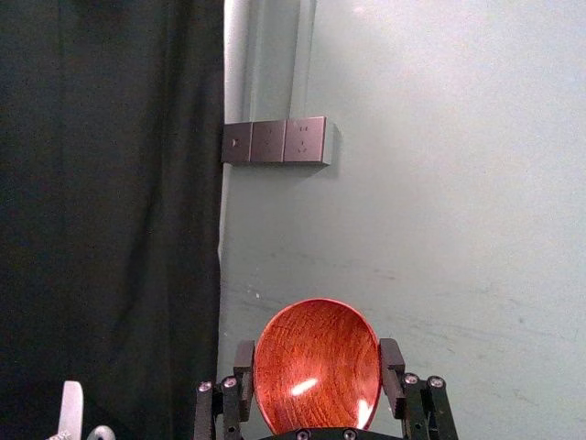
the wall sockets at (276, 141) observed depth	74.3 centimetres.
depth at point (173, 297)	82.7 centimetres.
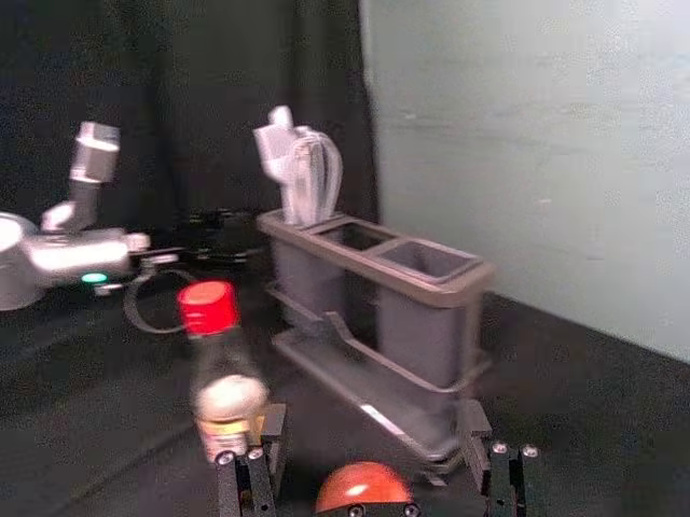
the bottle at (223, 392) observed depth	26.5 centimetres.
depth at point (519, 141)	79.3 centimetres.
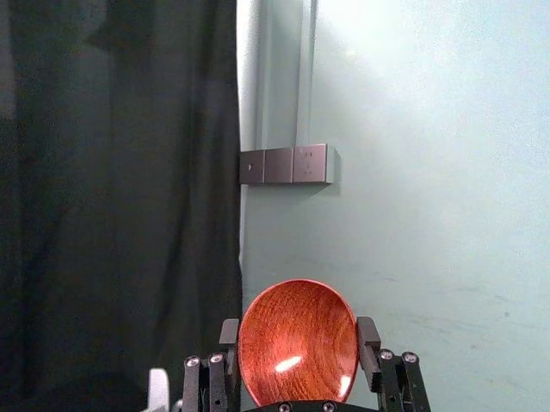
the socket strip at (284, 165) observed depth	82.6 centimetres.
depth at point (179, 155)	85.7 centimetres.
